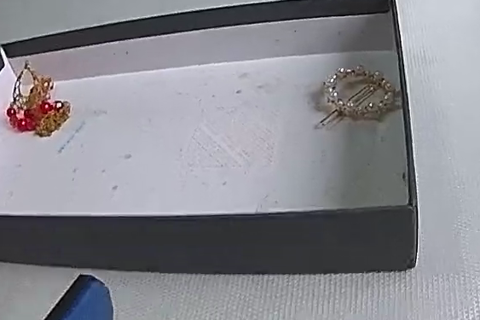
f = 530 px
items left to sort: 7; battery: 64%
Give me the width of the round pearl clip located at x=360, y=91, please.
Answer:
0.041 m
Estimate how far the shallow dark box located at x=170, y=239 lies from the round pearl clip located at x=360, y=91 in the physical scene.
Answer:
0.136 m
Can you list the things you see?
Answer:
I see a shallow open box, a round beaded hair clip, a piece of red and gold jewelry, a pale textured surface, and part of a blue object.
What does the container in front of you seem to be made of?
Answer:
It seems to be made of cardboard.
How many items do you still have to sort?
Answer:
7 items
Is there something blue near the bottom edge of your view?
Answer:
Yes, part of a blue object shows near the bottom left.
